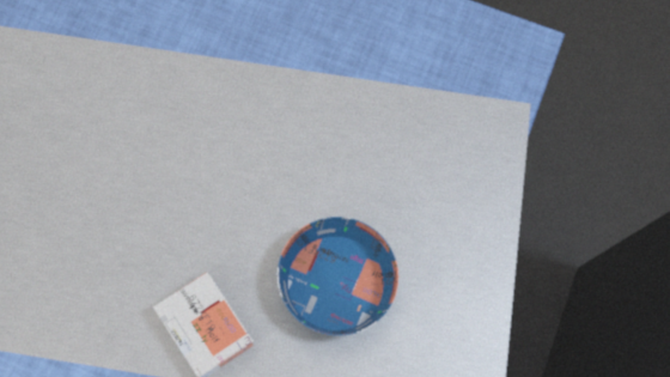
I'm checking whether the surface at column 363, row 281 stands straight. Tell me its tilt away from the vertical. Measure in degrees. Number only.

90

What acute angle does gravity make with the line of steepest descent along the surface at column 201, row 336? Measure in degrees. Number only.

90

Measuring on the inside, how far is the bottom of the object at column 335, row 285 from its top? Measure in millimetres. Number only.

38

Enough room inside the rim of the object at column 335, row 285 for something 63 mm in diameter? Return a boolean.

True

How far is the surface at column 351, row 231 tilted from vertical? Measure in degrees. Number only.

16

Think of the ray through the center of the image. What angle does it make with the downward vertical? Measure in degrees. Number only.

18

